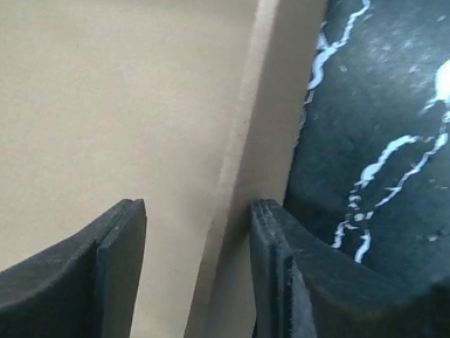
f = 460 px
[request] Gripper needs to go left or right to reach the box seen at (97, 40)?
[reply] It's left for the box seen at (97, 40).
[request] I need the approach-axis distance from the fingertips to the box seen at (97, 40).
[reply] The box seen at (97, 40) is 3.8 in ahead.
